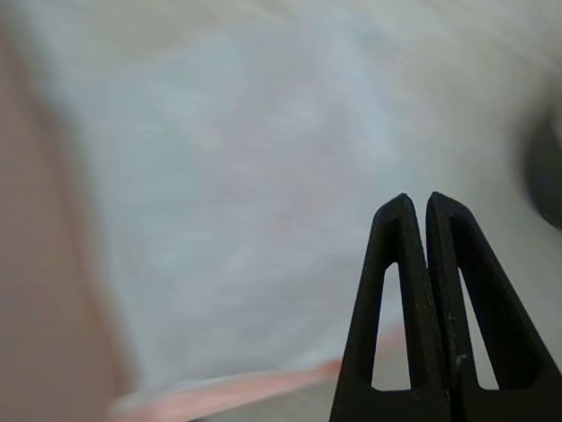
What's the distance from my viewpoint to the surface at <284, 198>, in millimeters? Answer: Depth: 643 mm.
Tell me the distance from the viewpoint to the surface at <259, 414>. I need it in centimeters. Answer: The depth is 70.8 cm.
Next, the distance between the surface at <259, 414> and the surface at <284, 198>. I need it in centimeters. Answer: They're about 27.0 cm apart.
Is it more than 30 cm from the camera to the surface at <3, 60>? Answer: yes
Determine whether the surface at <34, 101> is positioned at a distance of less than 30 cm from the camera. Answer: no
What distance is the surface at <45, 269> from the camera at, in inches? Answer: Close to 20.1 in.
